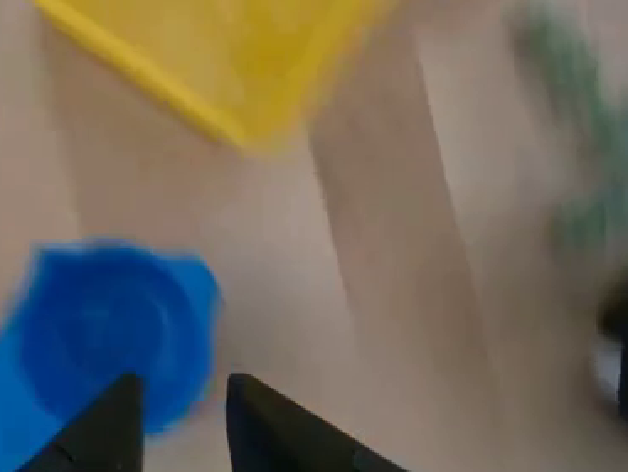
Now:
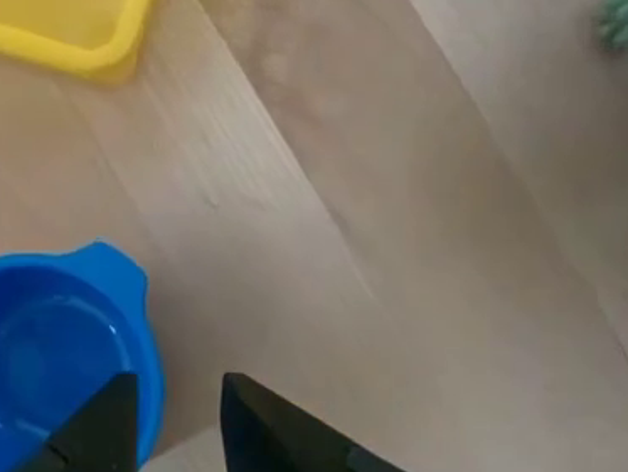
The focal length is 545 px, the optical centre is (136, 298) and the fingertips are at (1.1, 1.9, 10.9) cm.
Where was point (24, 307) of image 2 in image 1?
[119, 284]
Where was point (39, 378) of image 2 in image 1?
[109, 339]
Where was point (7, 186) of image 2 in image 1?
[118, 193]
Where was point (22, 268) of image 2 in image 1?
[134, 261]
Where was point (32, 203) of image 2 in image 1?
[134, 212]
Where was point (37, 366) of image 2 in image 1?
[111, 330]
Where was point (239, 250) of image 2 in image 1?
[276, 293]
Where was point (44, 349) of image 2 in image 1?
[118, 319]
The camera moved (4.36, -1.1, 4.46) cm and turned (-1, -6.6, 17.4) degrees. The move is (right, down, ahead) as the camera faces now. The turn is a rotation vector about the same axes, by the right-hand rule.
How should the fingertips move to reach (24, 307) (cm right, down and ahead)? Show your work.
Same point in image 1: (119, 284)
Lens distortion: small
With the camera's turn undone = (119, 284) rotated by (1, 6.6, -17.4) degrees = (176, 271)
Parallax in x = 176 - 24 = 152 px
Pixels from centre = 176 - 136 = 40 px
Depth = (focal length * move right - pixels from centre * move ahead) / parallax = (545 * 4.36 - 40 * 4.46) / 152 = (2376.2 - 178.4) / 152 = 2197.8 / 152 = 14.5 cm
Right of the camera = (x - centre x) * depth / focal length = (24 - 136) * 14.5 / 545 = -3.0 cm
Down from the camera = (y - centre y) * depth / focal length = (307 - 298) * 14.5 / 545 = 0.2 cm
From the fingertips = (right, down, depth) - fingertips = (-3.0, 0.2, 14.5) - (1.1, 1.9, 10.9) = (-4.1, -1.7, 3.6) cm
Between the fingers? no
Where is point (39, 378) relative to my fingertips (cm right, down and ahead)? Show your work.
Same point in image 1: (109, 339)
Lens distortion: small
With the camera's turn undone = (109, 339) rotated by (1, 6.6, -17.4) degrees = (183, 326)
Parallax in x = 183 - 39 = 144 px
Pixels from centre = 183 - 136 = 47 px
Depth = (focal length * move right - pixels from centre * move ahead) / parallax = (545 * 4.36 - 47 * 4.46) / 144 = (2376.2 - 209.62) / 144 = 2166.58 / 144 = 15.0 cm
Right of the camera = (x - centre x) * depth / focal length = (39 - 136) * 15.0 / 545 = -2.7 cm
Down from the camera = (y - centre y) * depth / focal length = (378 - 298) * 15.0 / 545 = 2.2 cm
From the fingertips = (right, down, depth) - fingertips = (-2.7, 2.2, 15.0) - (1.1, 1.9, 10.9) = (-3.8, 0.3, 4.1) cm
Between the fingers? no
